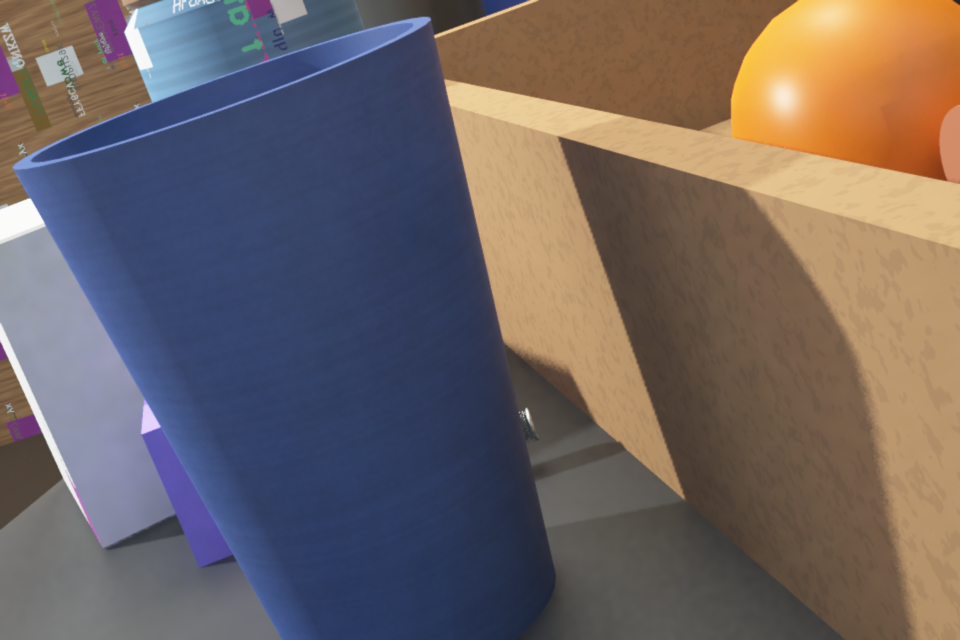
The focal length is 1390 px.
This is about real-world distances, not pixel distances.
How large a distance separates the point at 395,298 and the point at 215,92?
7.4cm

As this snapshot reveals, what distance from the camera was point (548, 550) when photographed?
0.256 metres

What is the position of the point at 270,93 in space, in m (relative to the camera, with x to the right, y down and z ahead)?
(-0.030, -0.033, 0.200)

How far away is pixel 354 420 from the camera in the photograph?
0.219 meters

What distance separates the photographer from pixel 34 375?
0.337 meters

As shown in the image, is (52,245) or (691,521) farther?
(52,245)

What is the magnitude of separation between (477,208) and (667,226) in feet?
0.489

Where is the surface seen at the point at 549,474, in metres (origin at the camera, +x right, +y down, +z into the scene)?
(0.015, 0.034, 0.304)

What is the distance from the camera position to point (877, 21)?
0.317 m

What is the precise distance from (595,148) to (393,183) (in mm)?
42

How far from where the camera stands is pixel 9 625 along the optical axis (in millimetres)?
324

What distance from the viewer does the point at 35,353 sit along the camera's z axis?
1.103ft

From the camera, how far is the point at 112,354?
34.4cm

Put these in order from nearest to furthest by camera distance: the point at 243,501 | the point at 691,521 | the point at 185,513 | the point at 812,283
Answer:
the point at 812,283
the point at 243,501
the point at 691,521
the point at 185,513

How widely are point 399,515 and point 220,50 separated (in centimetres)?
19.5

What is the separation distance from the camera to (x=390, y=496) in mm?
225

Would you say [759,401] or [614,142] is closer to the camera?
[759,401]
